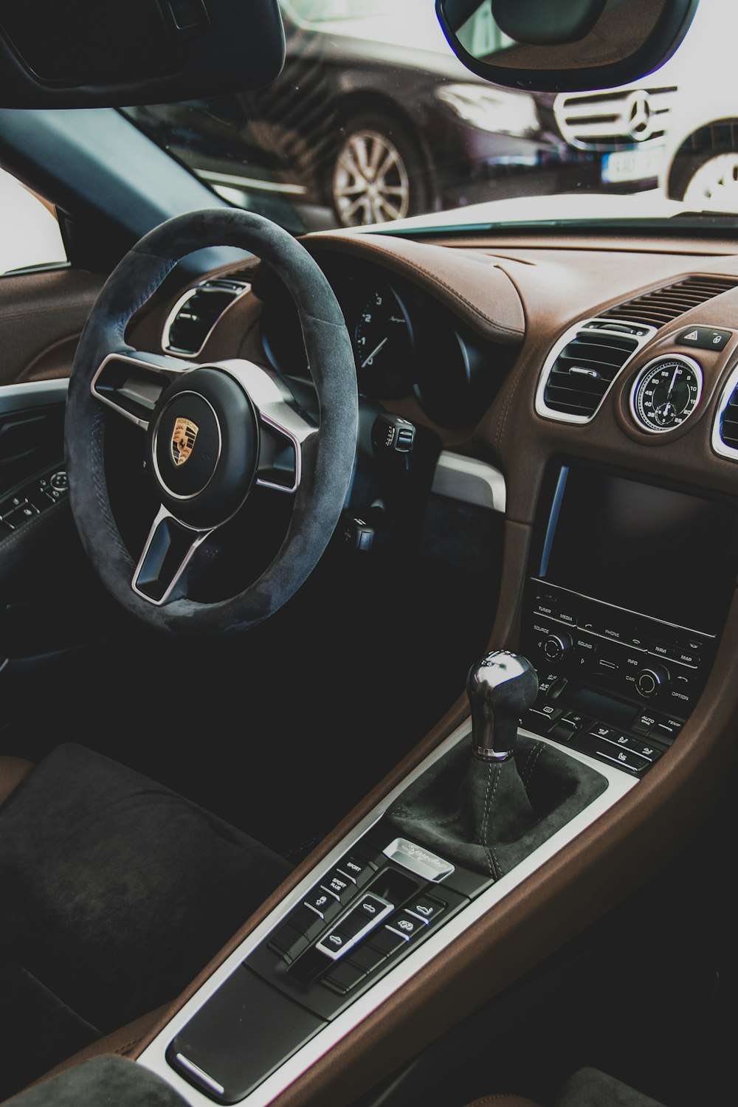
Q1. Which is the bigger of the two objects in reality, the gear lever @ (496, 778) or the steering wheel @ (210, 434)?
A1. The steering wheel.

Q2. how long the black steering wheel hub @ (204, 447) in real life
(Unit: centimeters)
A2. 13 cm.

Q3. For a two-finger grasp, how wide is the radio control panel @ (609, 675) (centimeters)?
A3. 17 cm.

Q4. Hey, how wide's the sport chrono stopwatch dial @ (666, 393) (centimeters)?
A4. 7 cm.

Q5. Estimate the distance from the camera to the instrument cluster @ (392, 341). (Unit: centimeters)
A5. 154 cm.

